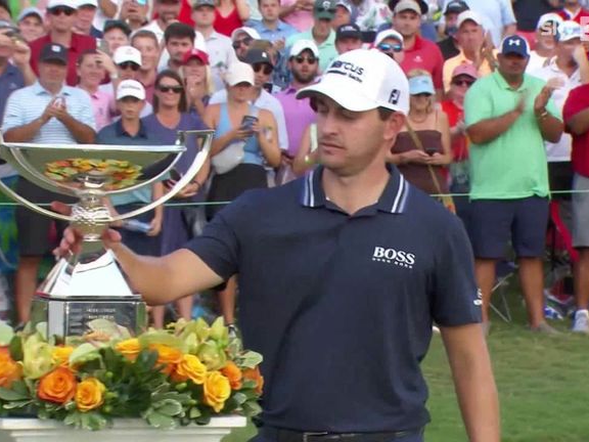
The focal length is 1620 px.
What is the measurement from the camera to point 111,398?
389 centimetres

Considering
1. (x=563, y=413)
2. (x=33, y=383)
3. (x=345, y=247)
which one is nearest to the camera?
(x=33, y=383)

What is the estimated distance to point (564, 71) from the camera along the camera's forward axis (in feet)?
47.0

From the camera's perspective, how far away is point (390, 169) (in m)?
4.90

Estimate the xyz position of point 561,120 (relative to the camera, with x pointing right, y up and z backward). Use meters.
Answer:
(2.09, 0.79, -12.68)

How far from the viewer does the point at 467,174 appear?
42.9ft

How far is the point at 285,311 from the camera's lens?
465 centimetres

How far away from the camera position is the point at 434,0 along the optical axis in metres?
16.8

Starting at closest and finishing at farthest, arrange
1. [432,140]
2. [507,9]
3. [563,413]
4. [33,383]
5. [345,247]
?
1. [33,383]
2. [345,247]
3. [563,413]
4. [432,140]
5. [507,9]

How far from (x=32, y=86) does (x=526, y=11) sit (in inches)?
273

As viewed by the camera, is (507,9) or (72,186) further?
(507,9)

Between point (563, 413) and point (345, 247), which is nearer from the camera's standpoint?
point (345, 247)

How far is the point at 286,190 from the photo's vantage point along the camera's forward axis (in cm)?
480

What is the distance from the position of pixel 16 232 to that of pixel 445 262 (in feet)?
24.7

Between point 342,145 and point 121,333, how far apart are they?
945 millimetres

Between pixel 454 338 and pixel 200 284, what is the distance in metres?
0.78

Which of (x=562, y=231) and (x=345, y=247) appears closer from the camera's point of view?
(x=345, y=247)

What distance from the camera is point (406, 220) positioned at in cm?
473

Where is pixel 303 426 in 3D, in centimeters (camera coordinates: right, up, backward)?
(2, -58, -461)

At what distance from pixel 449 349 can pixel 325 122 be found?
80 cm

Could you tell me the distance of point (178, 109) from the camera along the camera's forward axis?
1195 cm

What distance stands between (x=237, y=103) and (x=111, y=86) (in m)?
0.99

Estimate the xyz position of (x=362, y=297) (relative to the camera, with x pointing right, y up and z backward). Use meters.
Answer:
(0.19, -0.22, -4.62)
